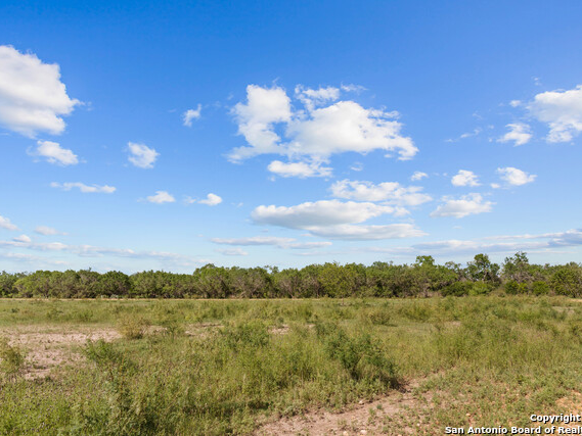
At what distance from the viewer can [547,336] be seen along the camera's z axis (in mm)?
12816

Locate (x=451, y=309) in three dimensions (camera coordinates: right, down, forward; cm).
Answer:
(1122, 649, 2326)

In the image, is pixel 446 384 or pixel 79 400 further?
pixel 446 384

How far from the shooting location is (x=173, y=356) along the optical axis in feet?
33.1

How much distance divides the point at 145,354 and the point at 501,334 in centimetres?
1227

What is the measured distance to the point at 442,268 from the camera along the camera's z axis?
222 ft

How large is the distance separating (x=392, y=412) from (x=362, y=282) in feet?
161

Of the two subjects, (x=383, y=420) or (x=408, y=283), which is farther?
(x=408, y=283)

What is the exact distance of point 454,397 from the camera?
7.55m

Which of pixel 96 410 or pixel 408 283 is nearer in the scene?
pixel 96 410

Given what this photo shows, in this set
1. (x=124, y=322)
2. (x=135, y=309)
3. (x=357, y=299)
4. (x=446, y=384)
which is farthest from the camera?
(x=357, y=299)

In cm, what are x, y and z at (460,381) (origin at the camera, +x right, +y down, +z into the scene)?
(440, 426, 862)

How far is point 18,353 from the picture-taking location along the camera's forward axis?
31.6 ft

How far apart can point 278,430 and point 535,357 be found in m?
8.48

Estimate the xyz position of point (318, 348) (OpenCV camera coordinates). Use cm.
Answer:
(85, 411, 1028)

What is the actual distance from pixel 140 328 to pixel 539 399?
14844mm

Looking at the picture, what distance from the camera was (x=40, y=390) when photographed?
266 inches

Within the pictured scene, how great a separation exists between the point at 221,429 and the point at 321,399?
2.47m

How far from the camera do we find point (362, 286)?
5298 cm

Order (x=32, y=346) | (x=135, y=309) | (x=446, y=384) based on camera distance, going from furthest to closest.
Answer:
1. (x=135, y=309)
2. (x=32, y=346)
3. (x=446, y=384)

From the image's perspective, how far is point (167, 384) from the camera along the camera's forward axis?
265 inches

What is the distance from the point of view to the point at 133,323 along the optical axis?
14982mm

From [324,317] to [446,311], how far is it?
26.3 ft
